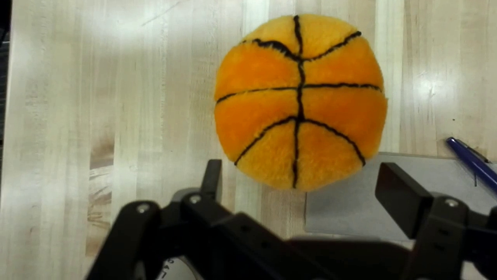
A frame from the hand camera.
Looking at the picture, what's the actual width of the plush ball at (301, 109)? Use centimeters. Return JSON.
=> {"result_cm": 12.5}
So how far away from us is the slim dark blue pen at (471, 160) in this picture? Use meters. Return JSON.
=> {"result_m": 0.256}
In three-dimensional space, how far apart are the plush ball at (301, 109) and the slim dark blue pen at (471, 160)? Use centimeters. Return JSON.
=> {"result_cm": 18.6}
